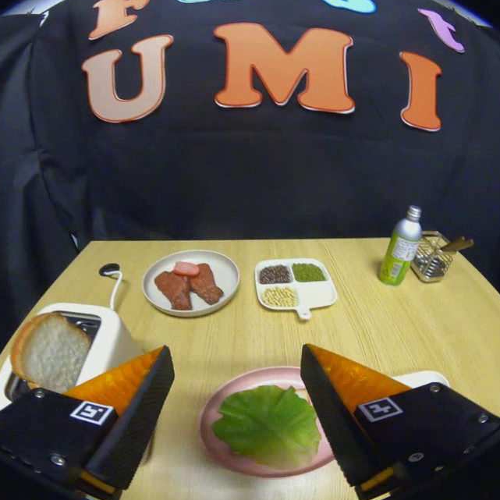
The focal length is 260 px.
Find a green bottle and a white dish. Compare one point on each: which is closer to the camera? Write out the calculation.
Green bottle: pixel (406, 237), depth ≈ 42.1 cm
White dish: pixel (197, 257), depth ≈ 58.8 cm
Compare the depths: 42.1 < 58.8
Closer to the camera: green bottle
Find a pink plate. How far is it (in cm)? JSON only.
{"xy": [274, 375], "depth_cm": 31.0}
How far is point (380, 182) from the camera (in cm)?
64.5
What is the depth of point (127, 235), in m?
0.889
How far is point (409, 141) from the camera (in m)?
0.550
